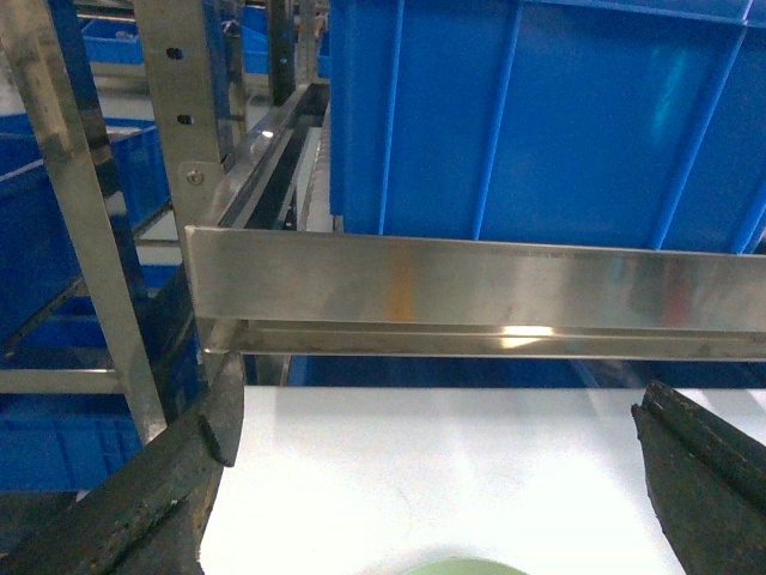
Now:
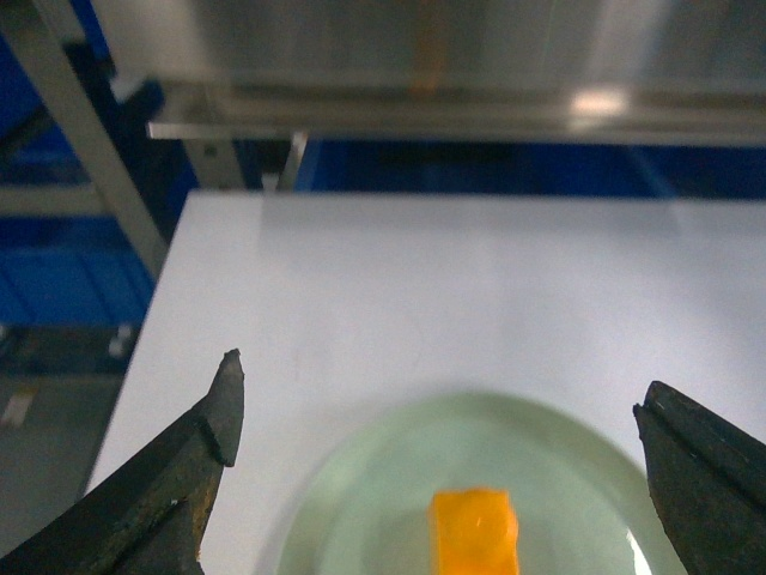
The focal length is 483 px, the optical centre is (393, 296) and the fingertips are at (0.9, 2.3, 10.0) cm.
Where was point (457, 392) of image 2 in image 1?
[446, 560]
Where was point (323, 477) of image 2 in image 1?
out of view
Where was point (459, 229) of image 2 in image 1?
[431, 415]
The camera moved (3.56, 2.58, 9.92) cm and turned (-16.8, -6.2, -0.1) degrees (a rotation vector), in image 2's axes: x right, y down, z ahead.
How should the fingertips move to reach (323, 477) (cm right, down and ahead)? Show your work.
Match in image 1: out of view, so can't triangulate
Depth ~ 22.6 cm
Right of the camera = (x - centre x) * depth / focal length = (323 - 393) * 22.6 / 483 = -3.3 cm
Down from the camera = (y - centre y) * depth / focal length = (477 - 296) * 22.6 / 483 = 8.5 cm
From the fingertips = (right, down, depth) - fingertips = (-3.3, 8.5, 22.6) - (0.9, 2.3, 10.0) = (-4.2, 6.2, 12.6) cm
Between the fingers? no
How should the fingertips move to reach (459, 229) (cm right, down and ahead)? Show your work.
Match in image 1: (431, 415)
Lens distortion: small
Without the rotation = (431, 415) rotated by (16.8, 6.2, 0.1) degrees = (483, 272)
Parallax in y = 272 - 229 = 43 px
Pixels from centre = 272 - 296 = -24 px
Depth = (focal length * move down - pixels from centre * move ahead) / parallax = (483 * 2.58 - (-24) * 9.92) / 43 = (1246.14 - (-238.08)) / 43 = 1484.22 / 43 = 34.5 cm
Right of the camera = (x - centre x) * depth / focal length = (459 - 393) * 34.5 / 483 = 4.7 cm
Down from the camera = (y - centre y) * depth / focal length = (229 - 296) * 34.5 / 483 = -4.8 cm
From the fingertips = (right, down, depth) - fingertips = (4.7, -4.8, 34.5) - (0.9, 2.3, 10.0) = (3.8, -7.1, 24.5) cm
Between the fingers? no
